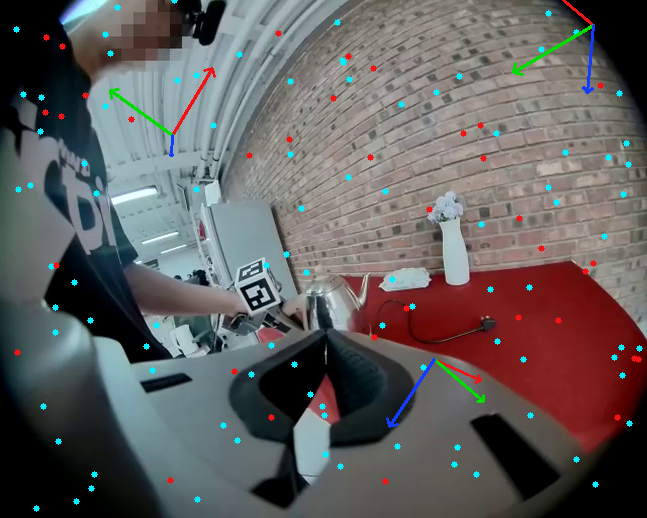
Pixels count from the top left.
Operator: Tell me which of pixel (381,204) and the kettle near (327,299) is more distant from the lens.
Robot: pixel (381,204)
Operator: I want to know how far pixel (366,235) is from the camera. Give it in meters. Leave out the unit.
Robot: 0.804
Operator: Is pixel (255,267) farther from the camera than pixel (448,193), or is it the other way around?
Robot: pixel (448,193)
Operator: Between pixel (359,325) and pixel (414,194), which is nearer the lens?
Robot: pixel (359,325)
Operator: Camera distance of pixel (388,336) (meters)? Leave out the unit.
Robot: 0.365
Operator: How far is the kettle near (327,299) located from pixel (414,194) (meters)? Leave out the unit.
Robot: 0.576
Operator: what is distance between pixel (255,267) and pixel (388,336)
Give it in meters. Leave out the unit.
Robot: 0.373
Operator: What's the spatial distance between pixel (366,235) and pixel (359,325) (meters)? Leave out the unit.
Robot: 0.564
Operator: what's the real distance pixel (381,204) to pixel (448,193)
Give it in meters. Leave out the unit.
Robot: 0.304
